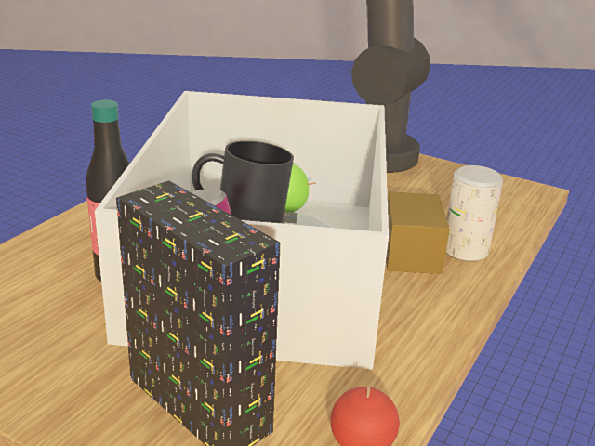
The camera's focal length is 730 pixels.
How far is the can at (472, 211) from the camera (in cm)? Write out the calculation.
Actual size ≈ 13.1 cm
Edges: (464, 260), (480, 166)
Apparent size = √((480 - 464)² + (260 - 166)²) = 95 px
Distance = focal length × actual size / apparent size = 730 × 13.1 / 95 = 100.7 cm
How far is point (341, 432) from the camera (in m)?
0.670
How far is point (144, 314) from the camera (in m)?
0.703
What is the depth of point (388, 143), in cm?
128.2
